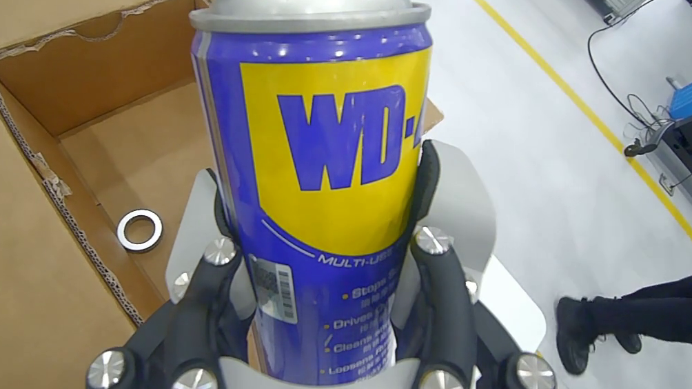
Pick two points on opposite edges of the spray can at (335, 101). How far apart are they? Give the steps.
Actual size ~ 5.6 cm
Endpoints: (202, 101), (424, 101)
Size in pixels = 424 - 202 = 222 px
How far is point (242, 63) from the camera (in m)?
0.069
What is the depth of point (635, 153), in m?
1.731
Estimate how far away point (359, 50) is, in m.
0.069
